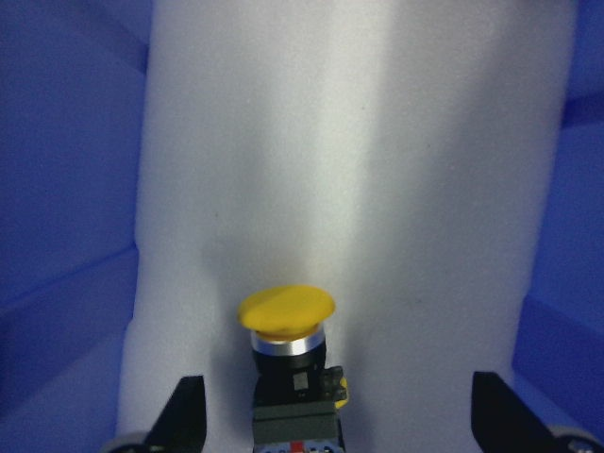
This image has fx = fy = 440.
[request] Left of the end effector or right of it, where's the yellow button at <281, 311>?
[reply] Left
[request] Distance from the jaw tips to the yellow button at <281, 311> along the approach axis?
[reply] 1.3 cm
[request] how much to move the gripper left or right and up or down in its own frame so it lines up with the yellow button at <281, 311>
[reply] 2.0 cm left, then 2.3 cm up
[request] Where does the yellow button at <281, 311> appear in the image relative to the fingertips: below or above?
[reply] Above
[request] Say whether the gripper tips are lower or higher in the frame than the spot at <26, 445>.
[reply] Higher
